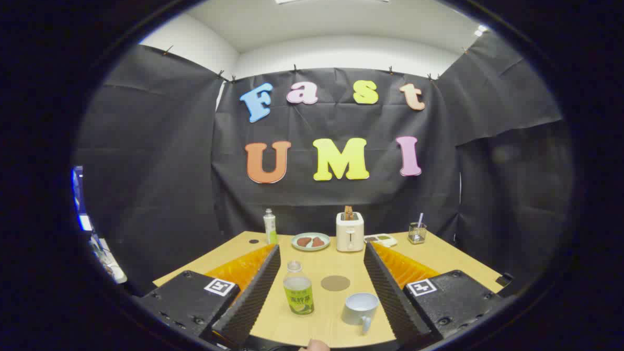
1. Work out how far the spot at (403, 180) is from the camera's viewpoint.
Looks like 95.9 cm.
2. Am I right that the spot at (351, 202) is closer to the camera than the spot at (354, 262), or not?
no
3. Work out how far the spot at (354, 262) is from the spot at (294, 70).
Straight line: 155.3 cm.
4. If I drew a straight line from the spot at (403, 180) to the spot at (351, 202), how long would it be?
36.8 cm or so.
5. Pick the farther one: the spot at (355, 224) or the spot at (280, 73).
Farther: the spot at (280, 73)
